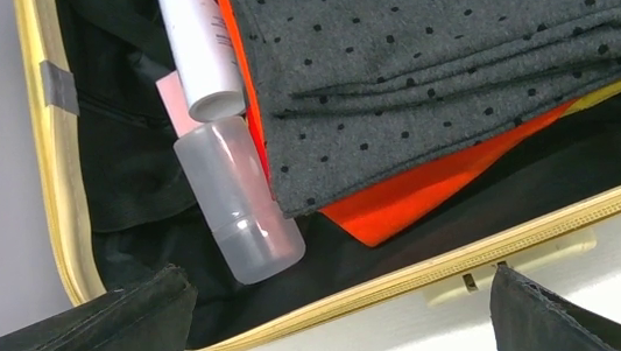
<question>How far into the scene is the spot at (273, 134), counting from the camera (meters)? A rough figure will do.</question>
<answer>About 0.27 m from the camera.</answer>
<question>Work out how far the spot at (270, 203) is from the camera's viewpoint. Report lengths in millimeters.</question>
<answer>Roughly 312 mm from the viewpoint.</answer>
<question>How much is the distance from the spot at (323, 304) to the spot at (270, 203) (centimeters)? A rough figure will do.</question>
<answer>Straight line: 11 cm.</answer>
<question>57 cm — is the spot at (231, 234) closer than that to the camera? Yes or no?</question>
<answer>yes</answer>
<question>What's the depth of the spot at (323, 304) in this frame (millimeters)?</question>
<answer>Close to 216 mm.</answer>
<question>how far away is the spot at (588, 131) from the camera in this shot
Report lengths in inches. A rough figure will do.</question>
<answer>The camera is 11 in from the spot at (588, 131).</answer>
